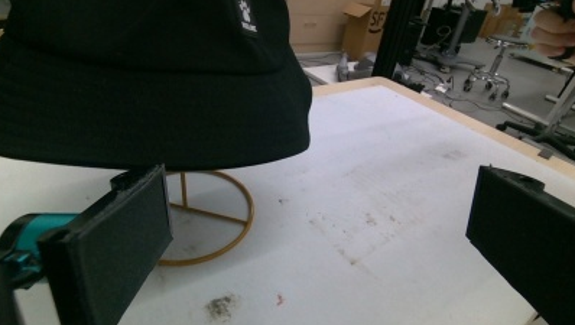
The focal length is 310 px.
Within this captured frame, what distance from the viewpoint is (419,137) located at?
60.6 centimetres

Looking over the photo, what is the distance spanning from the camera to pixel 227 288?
30.2 cm

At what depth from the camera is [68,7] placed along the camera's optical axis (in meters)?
0.18

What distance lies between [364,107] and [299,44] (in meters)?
2.55

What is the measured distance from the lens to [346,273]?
0.33 m

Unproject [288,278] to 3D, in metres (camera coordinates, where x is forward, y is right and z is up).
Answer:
(0.319, 0.001, -0.117)

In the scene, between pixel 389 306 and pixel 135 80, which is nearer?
pixel 135 80

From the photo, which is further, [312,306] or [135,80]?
[312,306]

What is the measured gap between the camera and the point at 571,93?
81.15 inches

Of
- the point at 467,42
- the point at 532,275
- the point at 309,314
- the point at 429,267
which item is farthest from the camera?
the point at 467,42

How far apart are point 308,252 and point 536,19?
38.5 centimetres

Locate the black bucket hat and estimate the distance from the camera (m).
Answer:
[146,81], 0.191 m

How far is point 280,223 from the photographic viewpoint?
14.90 inches

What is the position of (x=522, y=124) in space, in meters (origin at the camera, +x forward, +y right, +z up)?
(2.192, 1.657, 0.266)

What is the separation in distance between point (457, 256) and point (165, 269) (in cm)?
32.7

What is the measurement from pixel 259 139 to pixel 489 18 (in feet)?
14.82

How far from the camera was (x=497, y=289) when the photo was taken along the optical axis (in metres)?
0.34

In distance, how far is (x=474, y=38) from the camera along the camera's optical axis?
3554mm
